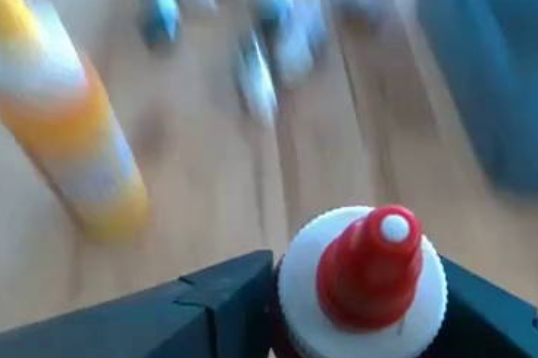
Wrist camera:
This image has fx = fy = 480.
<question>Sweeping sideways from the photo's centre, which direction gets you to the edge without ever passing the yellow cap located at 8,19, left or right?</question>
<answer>right</answer>
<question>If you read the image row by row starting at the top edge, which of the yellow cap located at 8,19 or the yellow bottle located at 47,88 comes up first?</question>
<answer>the yellow cap</answer>
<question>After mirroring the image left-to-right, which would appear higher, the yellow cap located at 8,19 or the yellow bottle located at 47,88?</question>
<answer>the yellow cap</answer>
